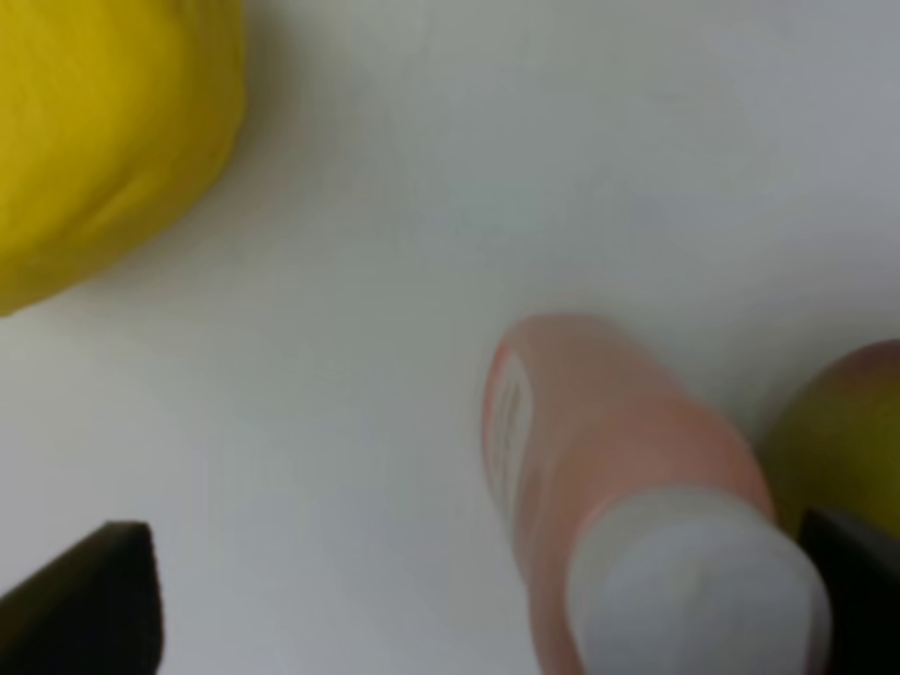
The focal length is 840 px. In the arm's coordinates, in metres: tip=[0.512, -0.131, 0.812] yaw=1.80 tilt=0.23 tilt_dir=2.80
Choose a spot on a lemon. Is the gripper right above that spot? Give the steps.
Lemon: at (99, 127)
Going straight down, the gripper lands at: (425, 402)
Offset right in the picture ≈ -0.055 m
Offset up in the picture ≈ 0.060 m
Picture right, in the arm's axes = (cos(yaw), sin(yaw)) = (cos(1.80), sin(1.80)) = (-0.227, 0.974)
Picture up, in the arm's axes = (-sin(yaw), cos(yaw)) = (-0.974, -0.227)
Move = offset right × picture right + offset up × picture up = -0.055 × (-0.227, 0.974) + 0.060 × (-0.974, -0.227) = (-0.046, -0.067) m
Target = tip + move = (0.512, -0.131) + (-0.046, -0.067) = (0.466, -0.198) m
Length of the move = √((-0.046)² + (-0.067)²) = 0.081 m
Lined up (within 0.02 m)? 0.081 ≥ 0.02, so no
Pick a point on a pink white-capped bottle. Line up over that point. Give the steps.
Pink white-capped bottle: at (619, 492)
Going straight down, the gripper lands at: (425, 402)
Offset right in the picture ≈ 0.017 m
Offset up in the picture ≈ 0.011 m (measured parallel to the ground, though from here the point appears below the landing spot)
Picture right, in the arm's axes = (cos(yaw), sin(yaw)) = (cos(1.80), sin(1.80)) = (-0.227, 0.974)
Picture up, in the arm's axes = (-sin(yaw), cos(yaw)) = (-0.974, -0.227)
Move = offset right × picture right + offset up × picture up = 0.017 × (-0.227, 0.974) + 0.011 × (-0.974, -0.227) = (-0.015, 0.014) m
Target = tip + move = (0.512, -0.131) + (-0.015, 0.014) = (0.497, -0.117) m
Length of the move = √((-0.015)² + 0.014²) = 0.021 m
Lined up to begin with (within 0.02 m)? 0.021 ≥ 0.02, so no
